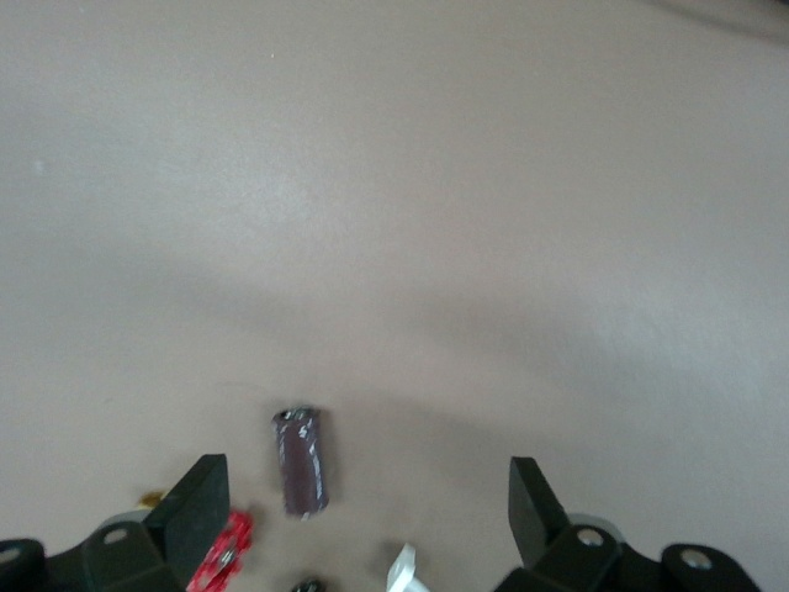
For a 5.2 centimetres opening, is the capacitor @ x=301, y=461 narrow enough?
Yes
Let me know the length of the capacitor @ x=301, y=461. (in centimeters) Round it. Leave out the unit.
7
